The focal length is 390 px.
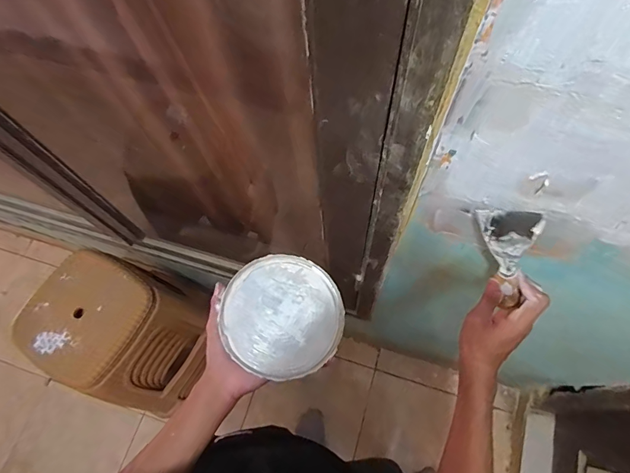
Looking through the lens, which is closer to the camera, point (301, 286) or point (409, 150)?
point (409, 150)

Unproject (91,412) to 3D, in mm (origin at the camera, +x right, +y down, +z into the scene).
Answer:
(-756, 594, 1310)

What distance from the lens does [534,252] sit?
1.516 feet

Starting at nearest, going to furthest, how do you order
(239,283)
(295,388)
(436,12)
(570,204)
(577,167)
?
1. (436,12)
2. (577,167)
3. (570,204)
4. (239,283)
5. (295,388)

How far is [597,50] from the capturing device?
232 mm

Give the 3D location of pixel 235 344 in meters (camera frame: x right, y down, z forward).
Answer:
(-0.096, 0.130, 0.465)

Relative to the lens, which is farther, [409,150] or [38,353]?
[38,353]

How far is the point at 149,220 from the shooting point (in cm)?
122.6

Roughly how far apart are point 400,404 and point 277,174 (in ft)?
2.956

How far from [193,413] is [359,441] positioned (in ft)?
3.368

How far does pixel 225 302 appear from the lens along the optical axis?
1.578ft

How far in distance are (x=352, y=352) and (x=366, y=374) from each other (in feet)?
0.338

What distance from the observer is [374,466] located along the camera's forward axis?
0.806 metres

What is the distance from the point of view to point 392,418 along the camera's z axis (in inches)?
51.55

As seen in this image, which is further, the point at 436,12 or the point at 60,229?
the point at 60,229

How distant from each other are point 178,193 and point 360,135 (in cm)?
97.1

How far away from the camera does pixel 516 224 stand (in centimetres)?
38.2

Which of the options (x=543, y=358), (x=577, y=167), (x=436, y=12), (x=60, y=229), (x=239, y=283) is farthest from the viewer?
(x=60, y=229)

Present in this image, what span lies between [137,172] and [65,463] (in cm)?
97.1

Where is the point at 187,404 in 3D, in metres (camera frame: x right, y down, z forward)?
(-0.150, 0.198, 0.458)

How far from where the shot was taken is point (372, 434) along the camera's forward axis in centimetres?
130.3

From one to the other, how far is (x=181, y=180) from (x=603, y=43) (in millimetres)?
1148

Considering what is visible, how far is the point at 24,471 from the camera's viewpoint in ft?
4.140
